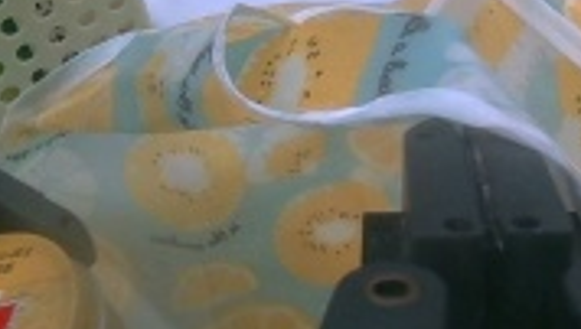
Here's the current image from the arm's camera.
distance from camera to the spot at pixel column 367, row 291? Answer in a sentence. From where the picture was taken, the spot at pixel column 367, row 291 is about 7.1 centimeters away.
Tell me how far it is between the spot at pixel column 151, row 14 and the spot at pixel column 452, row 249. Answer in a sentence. Measured in 3D, the distance from the spot at pixel column 151, row 14 to the spot at pixel column 452, row 249 is 33.6 centimeters.
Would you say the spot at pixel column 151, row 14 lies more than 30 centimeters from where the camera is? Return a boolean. True
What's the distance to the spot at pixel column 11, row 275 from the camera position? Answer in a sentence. From the viewpoint of this photo, the spot at pixel column 11, row 275 is 16.8 centimeters away.
